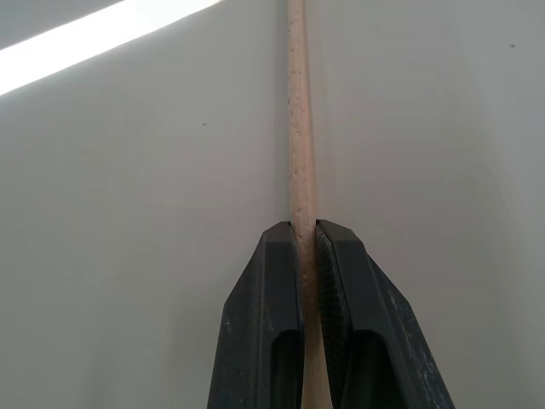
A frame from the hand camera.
<question>camera to the point at (123, 54) distance pls
In cm, please. Digits only.</question>
<answer>14.8</answer>
<question>Say the depth of the point at (226, 331). In cm, please. Digits only.</question>
<answer>6.2</answer>
<question>Find the depth of the point at (427, 351). In cm, please. Digits only.</question>
<answer>5.8</answer>
